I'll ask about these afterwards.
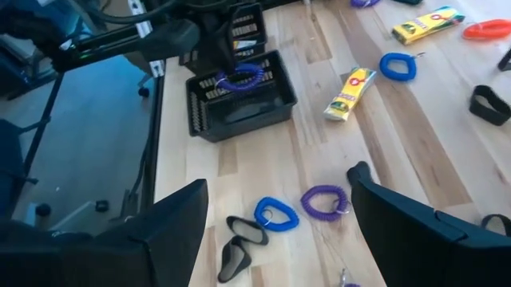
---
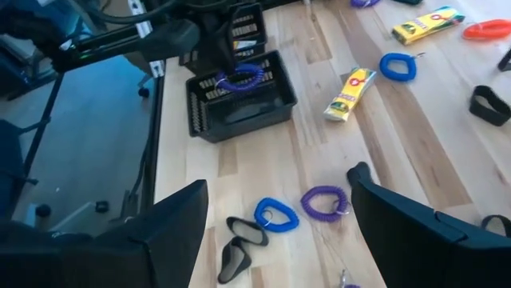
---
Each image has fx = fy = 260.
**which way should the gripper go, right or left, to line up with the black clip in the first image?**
right

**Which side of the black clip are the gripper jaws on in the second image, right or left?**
left

